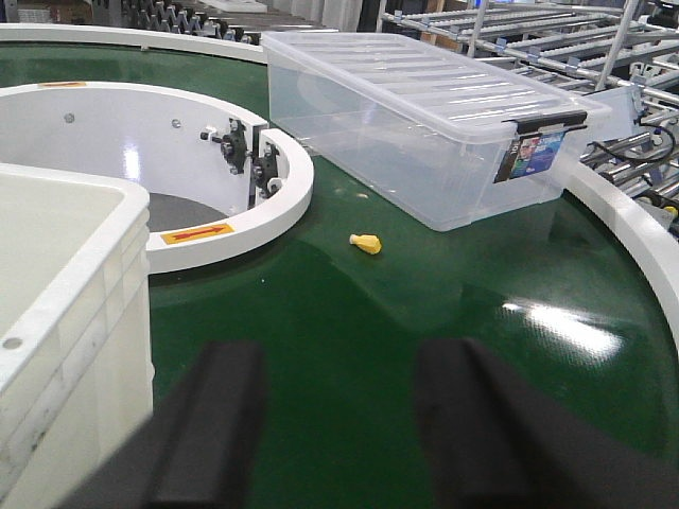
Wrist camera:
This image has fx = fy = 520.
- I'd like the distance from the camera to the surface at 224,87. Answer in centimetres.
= 127.7
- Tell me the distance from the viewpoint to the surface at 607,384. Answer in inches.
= 21.8
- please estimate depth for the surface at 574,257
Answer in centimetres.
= 77.7
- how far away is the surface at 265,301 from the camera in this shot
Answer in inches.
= 24.1
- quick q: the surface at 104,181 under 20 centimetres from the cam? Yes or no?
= No
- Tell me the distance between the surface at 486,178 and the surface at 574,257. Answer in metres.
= 0.170
